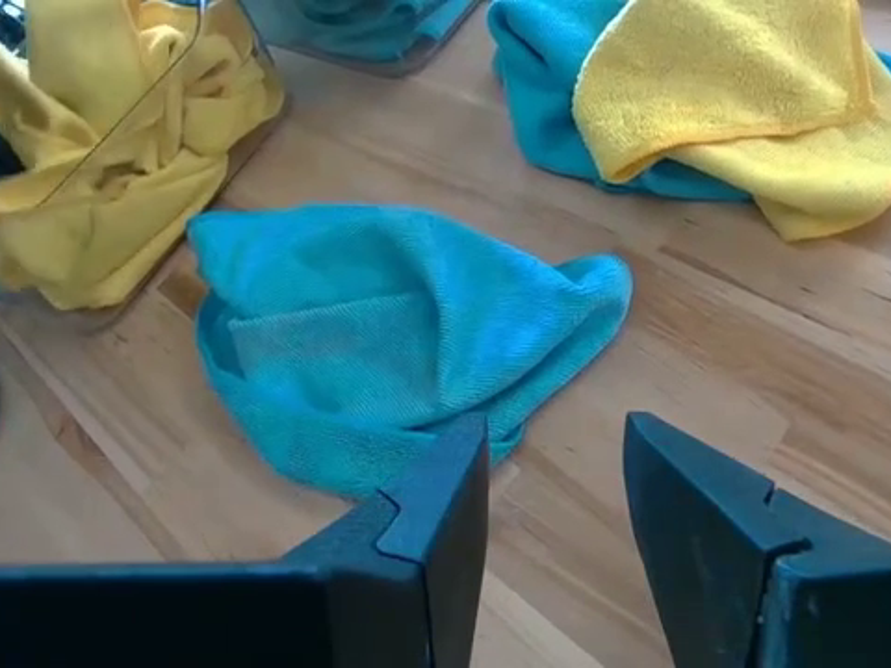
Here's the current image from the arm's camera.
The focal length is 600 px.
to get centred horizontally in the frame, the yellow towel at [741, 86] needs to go left.
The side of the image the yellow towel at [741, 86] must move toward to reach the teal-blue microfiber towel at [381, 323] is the left.
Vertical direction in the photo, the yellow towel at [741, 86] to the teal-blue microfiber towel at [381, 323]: down.
